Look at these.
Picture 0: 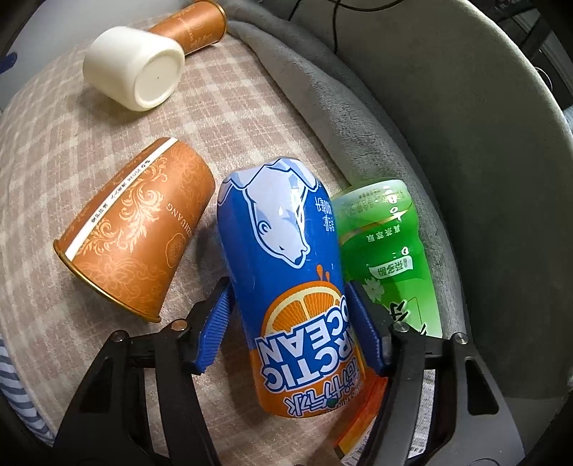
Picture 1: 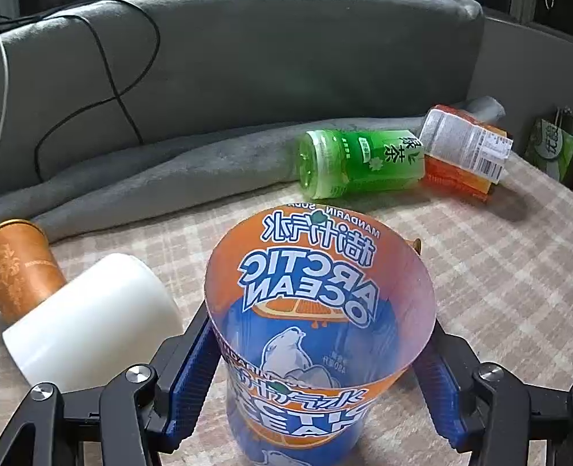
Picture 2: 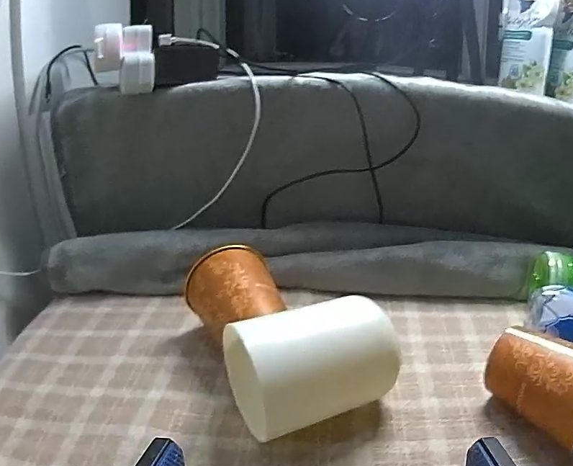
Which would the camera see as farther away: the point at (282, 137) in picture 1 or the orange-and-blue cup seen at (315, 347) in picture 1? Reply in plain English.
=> I think the point at (282, 137) in picture 1.
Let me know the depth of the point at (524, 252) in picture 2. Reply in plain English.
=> The point at (524, 252) in picture 2 sits about 39 cm away.
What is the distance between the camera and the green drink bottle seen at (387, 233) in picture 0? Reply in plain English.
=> Maybe 10 cm.
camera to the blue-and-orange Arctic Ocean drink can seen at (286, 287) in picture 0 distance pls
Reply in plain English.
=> 8 cm, roughly.
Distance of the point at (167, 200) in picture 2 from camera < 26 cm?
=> no
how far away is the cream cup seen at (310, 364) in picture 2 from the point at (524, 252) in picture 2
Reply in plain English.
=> That's roughly 28 cm.
